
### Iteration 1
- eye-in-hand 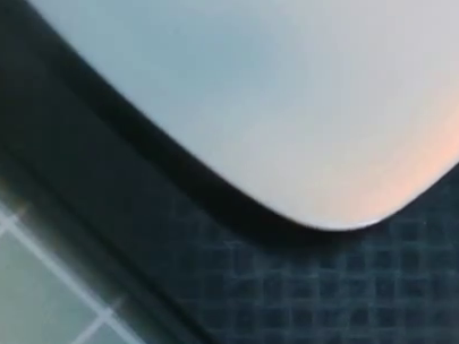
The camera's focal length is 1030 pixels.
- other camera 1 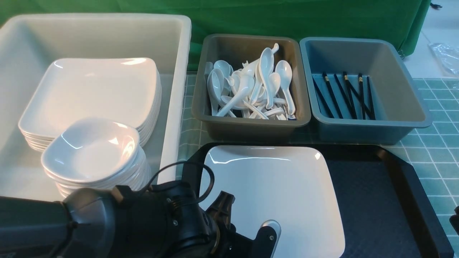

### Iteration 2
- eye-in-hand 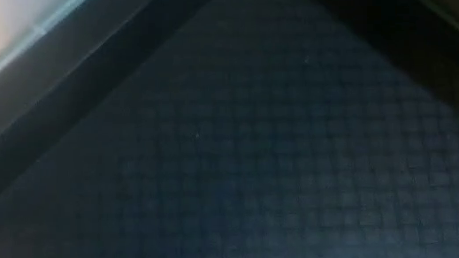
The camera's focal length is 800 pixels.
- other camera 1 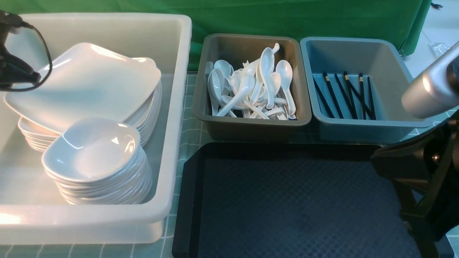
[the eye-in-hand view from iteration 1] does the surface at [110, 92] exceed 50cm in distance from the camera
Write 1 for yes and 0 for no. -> 0
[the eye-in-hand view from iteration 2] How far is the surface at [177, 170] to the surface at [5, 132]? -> roughly 9.0cm
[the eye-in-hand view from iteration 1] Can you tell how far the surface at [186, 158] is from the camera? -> The depth is 37.9cm.
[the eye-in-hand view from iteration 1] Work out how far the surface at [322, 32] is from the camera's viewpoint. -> Roughly 39.2cm.
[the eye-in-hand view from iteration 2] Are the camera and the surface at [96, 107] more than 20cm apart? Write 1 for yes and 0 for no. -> 1
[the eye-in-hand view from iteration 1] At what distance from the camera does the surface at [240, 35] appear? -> Roughly 38.9cm.
